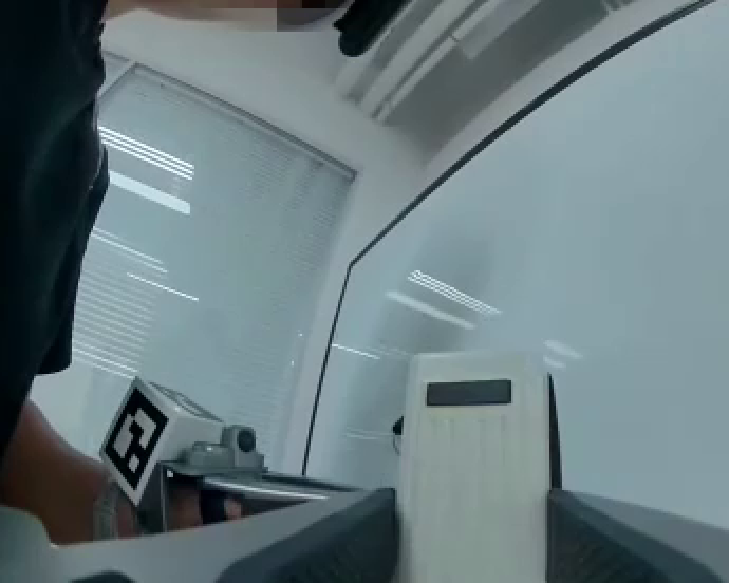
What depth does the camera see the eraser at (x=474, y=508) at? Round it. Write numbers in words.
Nine centimetres.
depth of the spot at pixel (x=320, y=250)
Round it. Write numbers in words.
One hundred thirty-three centimetres.
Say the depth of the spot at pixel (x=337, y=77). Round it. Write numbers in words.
One hundred sixty-three centimetres.
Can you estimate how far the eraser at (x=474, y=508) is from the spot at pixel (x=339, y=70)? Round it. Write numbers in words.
Two hundred five centimetres.
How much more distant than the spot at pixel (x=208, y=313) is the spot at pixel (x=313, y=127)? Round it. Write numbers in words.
Thirty-seven centimetres.
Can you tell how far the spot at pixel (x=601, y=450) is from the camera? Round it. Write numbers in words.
Fourteen centimetres.
